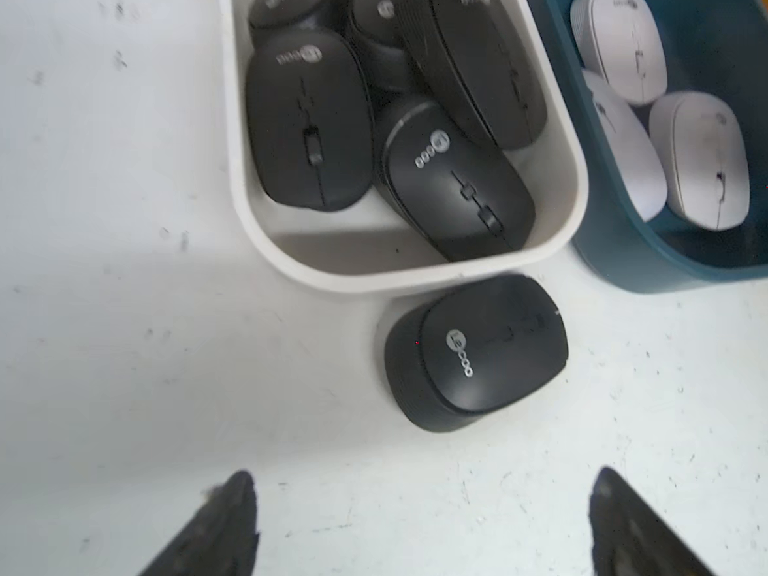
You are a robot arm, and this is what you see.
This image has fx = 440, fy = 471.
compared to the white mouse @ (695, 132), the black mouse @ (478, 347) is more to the left in this shot.
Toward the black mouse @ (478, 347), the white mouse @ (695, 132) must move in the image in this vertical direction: down.
